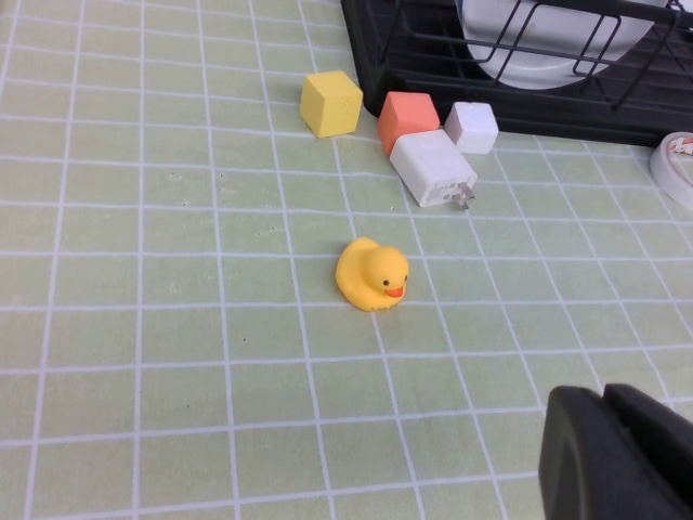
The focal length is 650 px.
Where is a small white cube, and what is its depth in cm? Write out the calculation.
Pixel: (470, 124)
Edges: (471, 103), (471, 153)
Apparent size = 153 - 103 = 50 px
Actual size ≈ 4.2 cm
Distance = focal length * actual size / apparent size = 650 * 4.2 / 50 = 54.6 cm
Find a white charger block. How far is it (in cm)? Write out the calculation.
Pixel: (436, 173)
Edges: (407, 134), (455, 200)
Apparent size = sqrt((455 - 407)^2 + (200 - 134)^2) = 82 px
Actual size ≈ 6.4 cm
Distance = focal length * actual size / apparent size = 650 * 6.4 / 82 = 50.7 cm
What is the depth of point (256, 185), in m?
0.47
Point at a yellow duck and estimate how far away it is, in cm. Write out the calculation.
Pixel: (371, 270)
Edges: (360, 309), (382, 246)
Apparent size = sqrt((382 - 360)^2 + (309 - 246)^2) = 67 px
Actual size ≈ 4.3 cm
Distance = focal length * actual size / apparent size = 650 * 4.3 / 67 = 41.7 cm
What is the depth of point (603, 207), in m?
0.55
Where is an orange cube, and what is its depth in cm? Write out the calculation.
Pixel: (407, 113)
Edges: (378, 129), (432, 100)
Apparent size = sqrt((432 - 378)^2 + (129 - 100)^2) = 61 px
Actual size ≈ 4.8 cm
Distance = focal length * actual size / apparent size = 650 * 4.8 / 61 = 51.1 cm
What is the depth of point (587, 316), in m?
0.47
